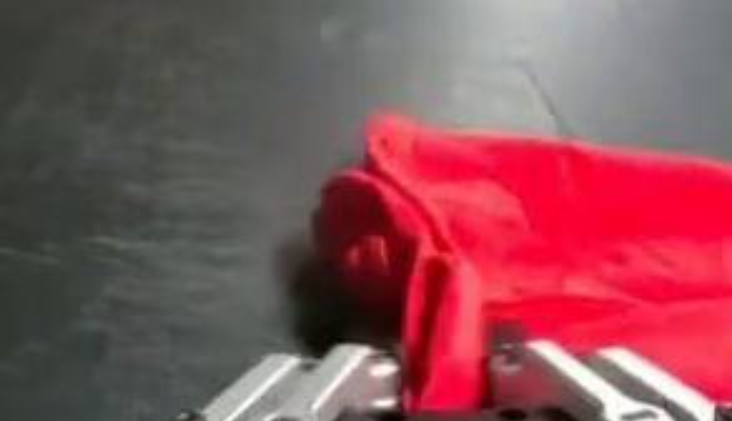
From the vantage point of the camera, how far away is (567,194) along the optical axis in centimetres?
26.8

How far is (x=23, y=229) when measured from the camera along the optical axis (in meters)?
0.240

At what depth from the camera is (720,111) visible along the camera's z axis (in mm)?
389

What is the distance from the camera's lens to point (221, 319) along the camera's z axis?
8.88 inches

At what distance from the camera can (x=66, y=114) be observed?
0.291 metres

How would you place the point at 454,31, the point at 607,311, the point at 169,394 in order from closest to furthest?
1. the point at 169,394
2. the point at 607,311
3. the point at 454,31

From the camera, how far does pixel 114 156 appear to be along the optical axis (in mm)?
275

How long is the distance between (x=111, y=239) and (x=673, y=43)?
0.334 m

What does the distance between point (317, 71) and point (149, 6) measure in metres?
0.088

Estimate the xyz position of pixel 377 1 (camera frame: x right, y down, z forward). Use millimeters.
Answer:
(6, -110, 424)

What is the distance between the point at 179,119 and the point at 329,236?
0.083 m

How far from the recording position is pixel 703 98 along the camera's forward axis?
0.396m

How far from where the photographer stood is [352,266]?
0.255 meters

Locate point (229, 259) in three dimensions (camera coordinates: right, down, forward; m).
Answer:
(-0.040, 0.014, 0.245)

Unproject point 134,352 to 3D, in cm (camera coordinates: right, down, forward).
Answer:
(-5.8, 3.5, 21.2)

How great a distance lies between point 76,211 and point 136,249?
25 mm

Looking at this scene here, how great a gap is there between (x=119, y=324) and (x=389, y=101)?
0.526 feet

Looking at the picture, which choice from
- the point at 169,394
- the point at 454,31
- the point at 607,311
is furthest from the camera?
the point at 454,31

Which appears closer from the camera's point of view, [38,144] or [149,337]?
[149,337]

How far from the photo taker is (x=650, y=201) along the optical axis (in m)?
0.269

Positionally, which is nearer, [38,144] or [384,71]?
[38,144]

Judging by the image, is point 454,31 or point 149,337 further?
point 454,31

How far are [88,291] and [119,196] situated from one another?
4.3cm
